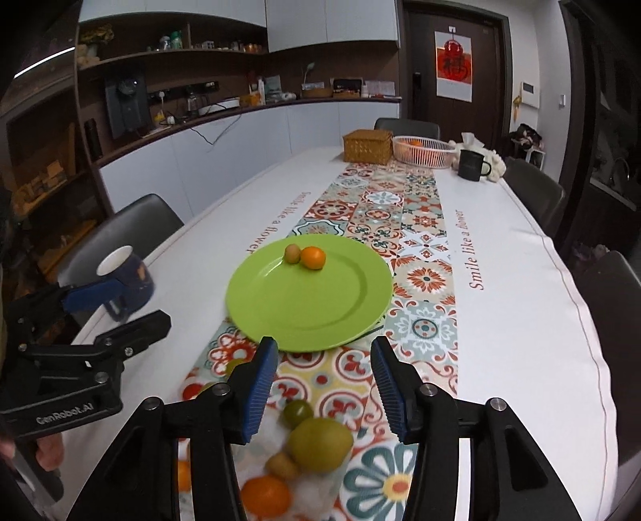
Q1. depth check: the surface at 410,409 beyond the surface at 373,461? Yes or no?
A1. No.

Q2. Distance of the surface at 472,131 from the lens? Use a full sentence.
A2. The surface at 472,131 sits 1.649 meters from the camera.

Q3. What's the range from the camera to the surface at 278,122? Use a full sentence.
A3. The scene depth at the surface at 278,122 is 1.573 meters.

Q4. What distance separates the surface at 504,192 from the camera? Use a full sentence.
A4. Looking through the camera, the surface at 504,192 is about 0.608 meters away.

